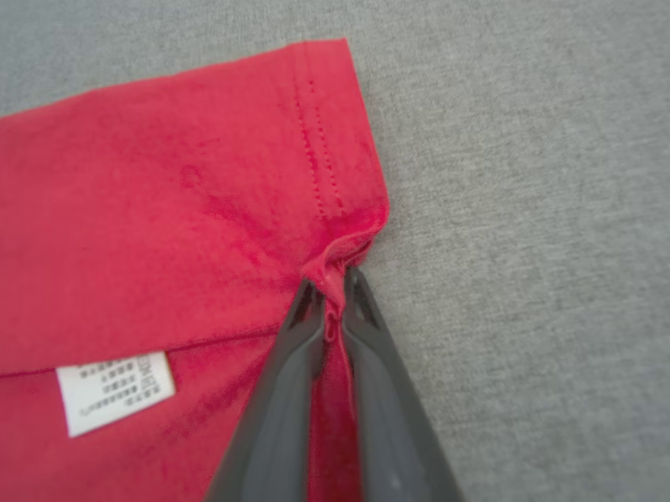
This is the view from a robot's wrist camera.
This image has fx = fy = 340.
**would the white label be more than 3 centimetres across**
No

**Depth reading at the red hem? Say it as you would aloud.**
Nine centimetres

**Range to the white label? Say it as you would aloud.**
Nine centimetres

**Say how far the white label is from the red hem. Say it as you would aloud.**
Six centimetres

